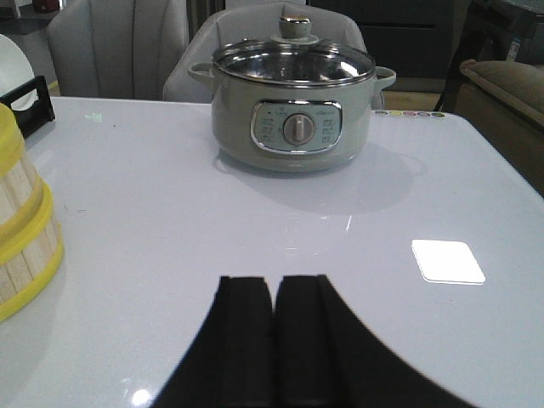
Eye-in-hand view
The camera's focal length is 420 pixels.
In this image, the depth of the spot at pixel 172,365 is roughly 34.0 cm.
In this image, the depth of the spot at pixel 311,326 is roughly 9.6 cm.
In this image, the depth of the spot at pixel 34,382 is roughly 32.3 cm.
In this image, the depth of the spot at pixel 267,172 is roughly 61.8 cm.
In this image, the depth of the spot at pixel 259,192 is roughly 56.8 cm.
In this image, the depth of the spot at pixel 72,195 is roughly 54.9 cm.
